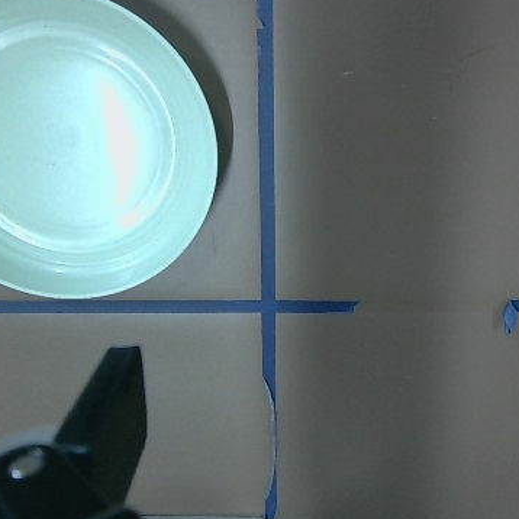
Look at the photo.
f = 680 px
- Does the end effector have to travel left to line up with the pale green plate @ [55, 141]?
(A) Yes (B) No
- (A)
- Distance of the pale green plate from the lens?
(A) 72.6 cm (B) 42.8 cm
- (B)
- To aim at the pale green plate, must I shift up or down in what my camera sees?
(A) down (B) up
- (B)
